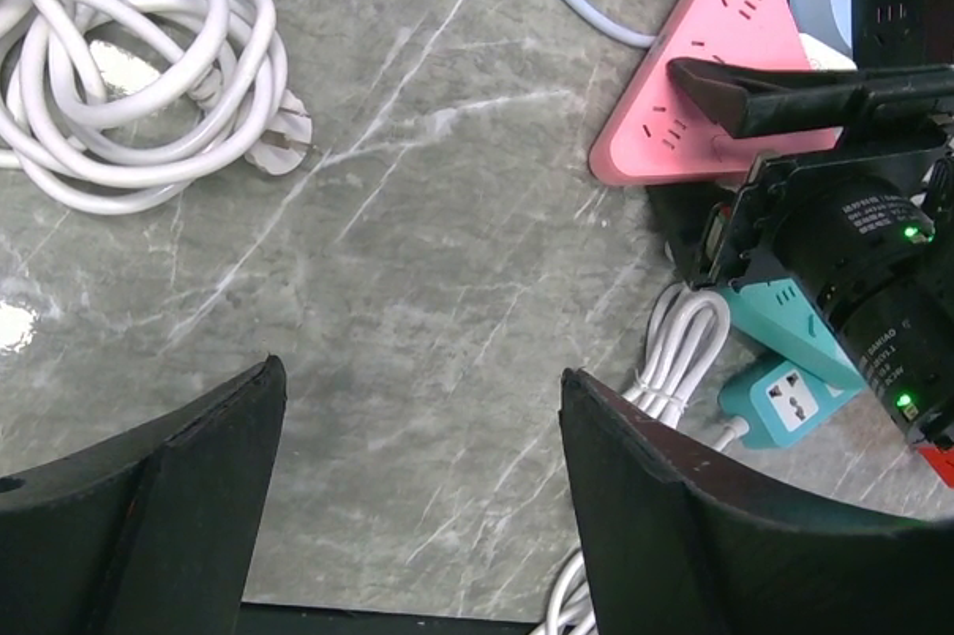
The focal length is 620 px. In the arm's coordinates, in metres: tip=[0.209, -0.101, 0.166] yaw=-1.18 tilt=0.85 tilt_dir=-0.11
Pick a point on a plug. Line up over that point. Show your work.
Plug: pixel (784, 400)
Going straight down, the gripper lands at: (270, 291)
Gap right in the image ≈ 0.337 m
Gap up in the image ≈ -0.089 m
Image right, in the arm's axes = (cos(yaw), sin(yaw)) = (cos(-1.18), sin(-1.18)) = (0.381, -0.925)
Image up, in the arm's axes = (-sin(yaw), cos(yaw)) = (0.925, 0.381)
Move = gap right × image right + gap up × image up = 0.337 × (0.381, -0.925) + (-0.089) × (0.925, 0.381) = (0.046, -0.346) m
Goal = tip + move = (0.209, -0.101) + (0.046, -0.346) = (0.255, -0.447) m
Length of the move = √(0.046² + (-0.346)²) = 0.349 m
Lined up to begin with (within 0.02 m)? 0.349 ≥ 0.02, so no
